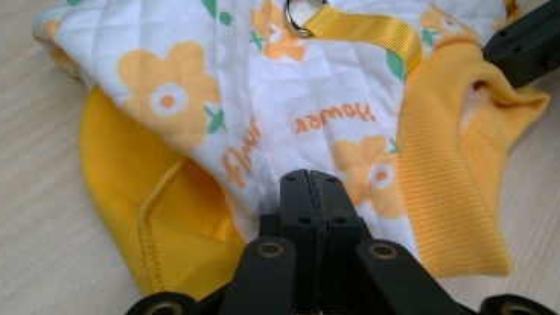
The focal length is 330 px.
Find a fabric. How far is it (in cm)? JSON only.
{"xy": [232, 102], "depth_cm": 8.9}
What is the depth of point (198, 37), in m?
0.09
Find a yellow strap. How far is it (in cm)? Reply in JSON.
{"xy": [384, 31], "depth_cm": 12.1}
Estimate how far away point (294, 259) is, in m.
0.07
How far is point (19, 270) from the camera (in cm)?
9.8
